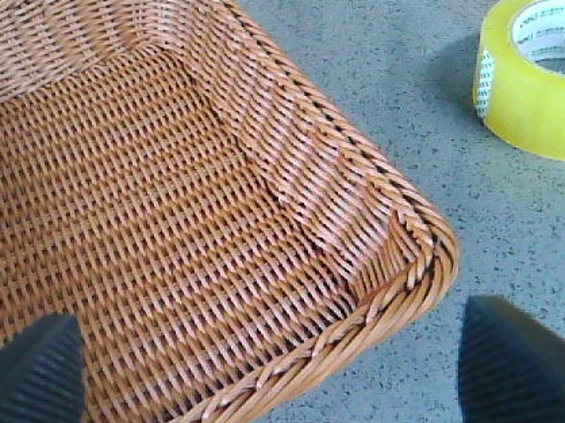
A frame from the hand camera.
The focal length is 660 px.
Q1. whether the spot at 58,350 is farther from the viewer than the spot at 291,96
(Y/N)
A1. N

Q2. How far is the spot at 400,239 from where the picture was taken, in inches? No need to be exact.
A2. Measured from the camera, the spot at 400,239 is 11 inches away.

Q3. What is the depth value of the spot at 134,233, in inches? No need to be exact.
A3. From the lens, the spot at 134,233 is about 14 inches away.

Q4. How long would a straight line from the spot at 400,239 to the spot at 537,50 be, in inches? No need to be exact.
A4. The distance from the spot at 400,239 to the spot at 537,50 is 8 inches.

Q5. I'd like the distance from the camera to the spot at 537,50. Give it in inches. No need to be exact.
A5. The image puts the spot at 537,50 at a depth of 17 inches.

Q6. Are the camera and the spot at 564,81 less than 8.8 inches apart? (Y/N)
A6. N

